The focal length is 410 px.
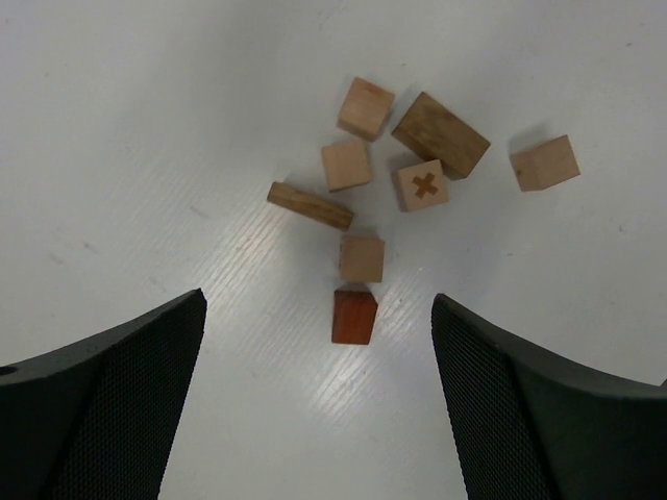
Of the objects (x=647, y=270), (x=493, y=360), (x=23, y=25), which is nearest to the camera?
(x=493, y=360)

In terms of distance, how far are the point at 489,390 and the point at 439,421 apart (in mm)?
262

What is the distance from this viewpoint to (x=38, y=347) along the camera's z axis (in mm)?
318

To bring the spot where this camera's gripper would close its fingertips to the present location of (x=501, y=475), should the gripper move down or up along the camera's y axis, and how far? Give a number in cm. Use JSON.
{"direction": "down", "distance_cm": 3.0}

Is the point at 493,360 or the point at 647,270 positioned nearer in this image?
the point at 493,360

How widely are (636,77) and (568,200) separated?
0.333 ft

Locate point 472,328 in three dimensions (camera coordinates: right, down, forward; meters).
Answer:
(0.037, 0.020, 0.107)

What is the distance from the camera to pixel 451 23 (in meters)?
0.294

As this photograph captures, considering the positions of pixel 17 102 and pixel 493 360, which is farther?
pixel 17 102

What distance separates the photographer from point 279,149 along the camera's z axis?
30.3cm

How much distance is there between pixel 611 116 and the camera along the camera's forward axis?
0.303 metres

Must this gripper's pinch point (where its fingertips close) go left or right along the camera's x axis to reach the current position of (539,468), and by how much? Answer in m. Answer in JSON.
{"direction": "right", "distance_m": 0.042}

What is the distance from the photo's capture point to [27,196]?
304 mm

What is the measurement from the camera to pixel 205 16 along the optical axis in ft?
0.957

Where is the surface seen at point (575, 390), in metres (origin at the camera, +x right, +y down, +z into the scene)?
(0.039, 0.022, 0.065)

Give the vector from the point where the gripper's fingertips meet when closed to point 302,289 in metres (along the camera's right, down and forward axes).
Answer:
(-0.017, 0.010, 0.166)

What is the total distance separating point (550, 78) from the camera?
0.982 feet

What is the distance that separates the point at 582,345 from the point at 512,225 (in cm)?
11.4

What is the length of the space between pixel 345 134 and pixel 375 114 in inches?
1.40

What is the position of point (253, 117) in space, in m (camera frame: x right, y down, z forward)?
(-0.058, -0.100, 0.300)

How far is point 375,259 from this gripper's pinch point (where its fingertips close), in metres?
0.140

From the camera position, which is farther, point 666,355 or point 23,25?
point 666,355

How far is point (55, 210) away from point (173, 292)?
0.107 metres

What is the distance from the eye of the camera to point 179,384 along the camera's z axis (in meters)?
0.126

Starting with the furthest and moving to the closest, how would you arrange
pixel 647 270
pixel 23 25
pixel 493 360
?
pixel 647 270 → pixel 23 25 → pixel 493 360

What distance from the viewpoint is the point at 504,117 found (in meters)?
0.302

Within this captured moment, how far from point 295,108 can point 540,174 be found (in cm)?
17.9
